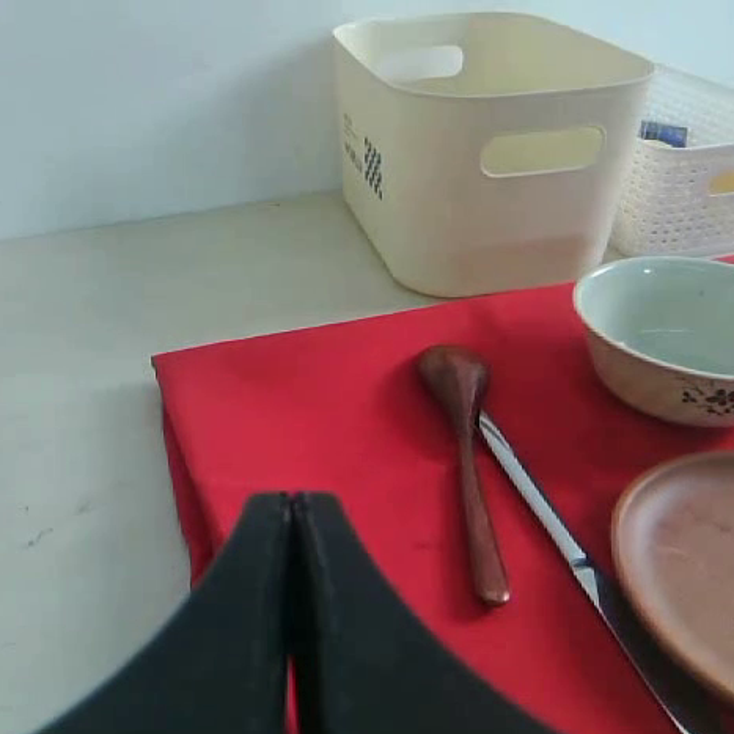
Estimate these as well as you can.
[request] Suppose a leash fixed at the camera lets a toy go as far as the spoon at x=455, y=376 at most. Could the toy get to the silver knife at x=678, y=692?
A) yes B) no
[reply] A
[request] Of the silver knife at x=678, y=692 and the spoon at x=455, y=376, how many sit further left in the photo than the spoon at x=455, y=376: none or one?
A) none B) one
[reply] A
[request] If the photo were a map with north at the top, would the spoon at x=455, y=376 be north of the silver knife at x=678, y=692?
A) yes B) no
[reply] A
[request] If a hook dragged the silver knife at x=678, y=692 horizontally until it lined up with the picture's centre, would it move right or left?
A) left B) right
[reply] A
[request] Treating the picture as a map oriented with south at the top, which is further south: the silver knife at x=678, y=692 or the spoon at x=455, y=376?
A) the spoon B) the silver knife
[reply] A
